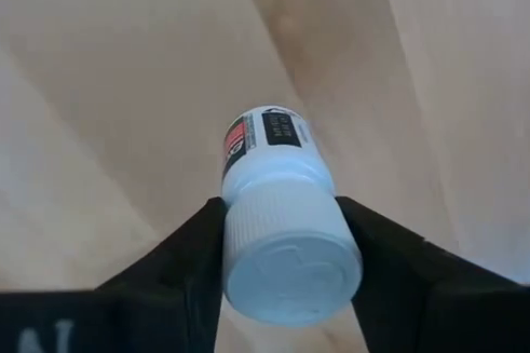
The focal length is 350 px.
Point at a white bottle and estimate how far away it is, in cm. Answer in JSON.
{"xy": [293, 259], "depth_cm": 7.4}
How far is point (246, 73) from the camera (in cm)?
14.7
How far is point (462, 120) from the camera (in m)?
0.164
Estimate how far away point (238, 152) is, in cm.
9.9
